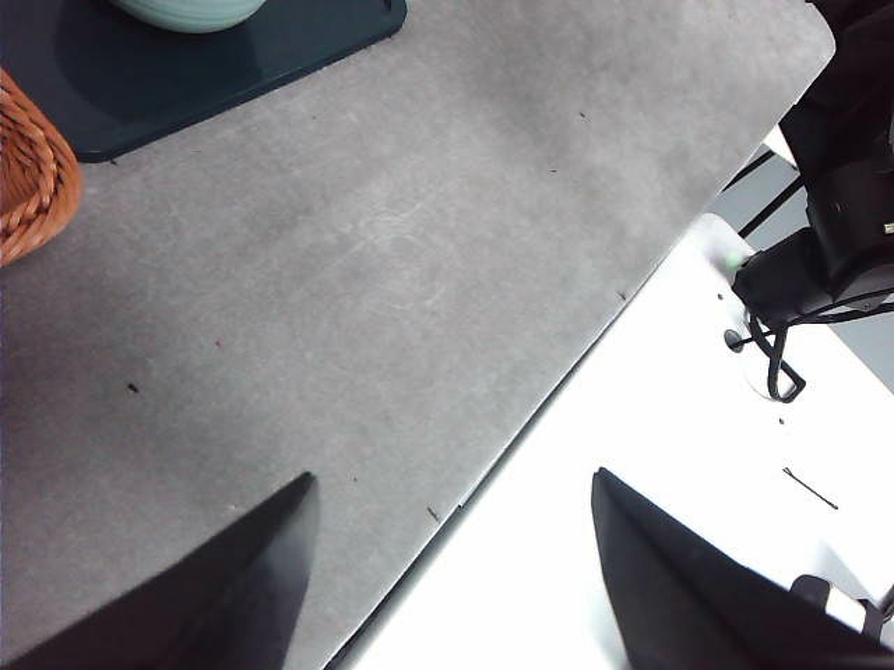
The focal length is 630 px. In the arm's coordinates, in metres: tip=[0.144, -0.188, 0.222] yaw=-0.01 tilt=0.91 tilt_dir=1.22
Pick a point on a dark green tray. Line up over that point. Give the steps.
Dark green tray: pixel (119, 83)
Where the gripper would land: (284, 595)
Gap right in the picture ≈ -0.120 m
Gap up in the picture ≈ 0.247 m
Picture right, in the arm's axes = (cos(yaw), sin(yaw)) = (cos(-0.01), sin(-0.01)) = (1.000, -0.010)
Picture up, in the arm's axes = (-sin(yaw), cos(yaw)) = (0.010, 1.000)
Move = gap right × picture right + gap up × picture up = -0.120 × (1.000, -0.010) + 0.247 × (0.010, 1.000) = (-0.118, 0.248) m
Goal = tip + move = (0.144, -0.188) + (-0.118, 0.248) = (0.026, 0.060) m
Length of the move = √((-0.118)² + 0.248²) = 0.275 m
Already lined up (within 0.02 m)? 0.275 ≥ 0.02, so no
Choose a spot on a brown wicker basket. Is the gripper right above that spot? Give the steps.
Brown wicker basket: pixel (38, 166)
Where the gripper would land: (284, 595)
Gap right in the picture ≈ -0.125 m
Gap up in the picture ≈ 0.146 m
Picture right, in the arm's axes = (cos(yaw), sin(yaw)) = (cos(-0.01), sin(-0.01)) = (1.000, -0.010)
Picture up, in the arm's axes = (-sin(yaw), cos(yaw)) = (0.010, 1.000)
Move = gap right × picture right + gap up × picture up = -0.125 × (1.000, -0.010) + 0.146 × (0.010, 1.000) = (-0.124, 0.147) m
Goal = tip + move = (0.144, -0.188) + (-0.124, 0.147) = (0.020, -0.041) m
Length of the move = √((-0.124)² + 0.147²) = 0.192 m
Lined up (within 0.02 m)? 0.192 ≥ 0.02, so no
